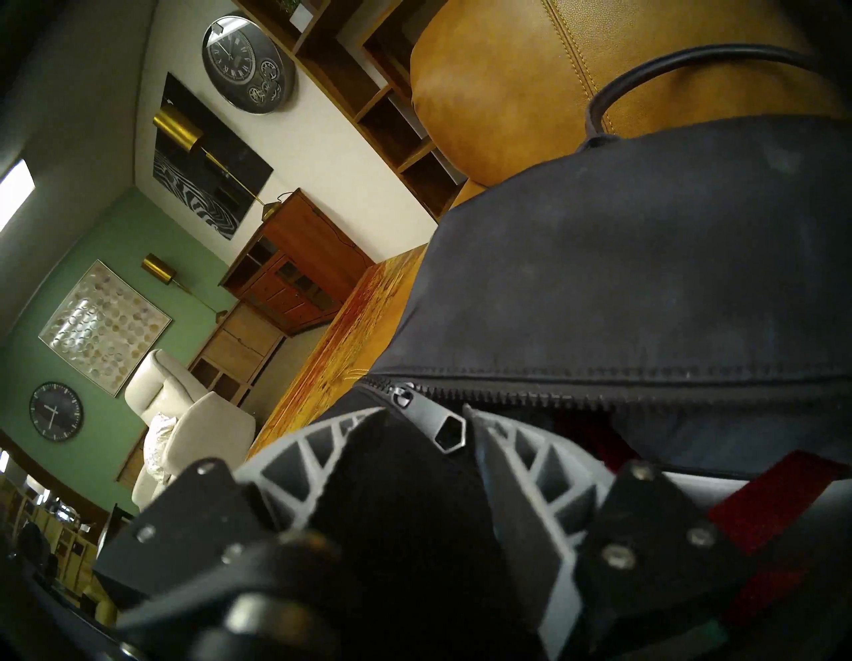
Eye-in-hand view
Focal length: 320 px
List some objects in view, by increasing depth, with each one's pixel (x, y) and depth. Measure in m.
- tan leather chair: [503, 88], 0.353 m
- wooden bookshelf: [374, 110], 1.423 m
- round wall clock: [243, 63], 1.481 m
- gold lamp: [174, 123], 1.799 m
- white pillow: [161, 427], 1.831 m
- white armchair: [207, 424], 1.917 m
- brown wooden cabinet: [298, 269], 2.414 m
- black framed picture: [220, 201], 2.822 m
- gold lamp: [163, 272], 3.148 m
- brown wooden cabinet: [229, 363], 3.407 m

